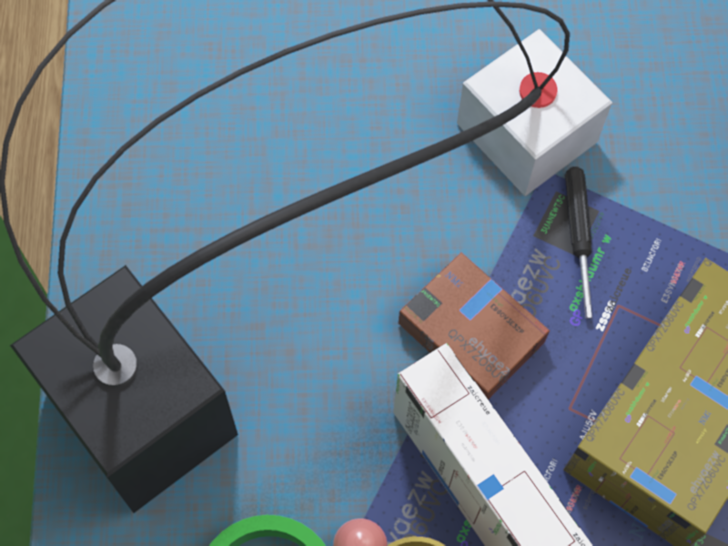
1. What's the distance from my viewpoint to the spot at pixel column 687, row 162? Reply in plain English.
From the lens, the spot at pixel column 687, row 162 is about 102.2 centimeters away.
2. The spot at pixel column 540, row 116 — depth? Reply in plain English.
The spot at pixel column 540, row 116 has a depth from the camera of 96.1 centimeters.
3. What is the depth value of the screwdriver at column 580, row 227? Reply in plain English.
The camera sees the screwdriver at column 580, row 227 at a depth of 98.1 centimeters.
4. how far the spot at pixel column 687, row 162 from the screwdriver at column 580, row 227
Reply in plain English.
The distance separating the spot at pixel column 687, row 162 and the screwdriver at column 580, row 227 is roughly 11.4 centimeters.
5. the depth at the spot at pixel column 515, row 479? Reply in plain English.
The spot at pixel column 515, row 479 lies at roughly 82.8 centimeters from the camera.
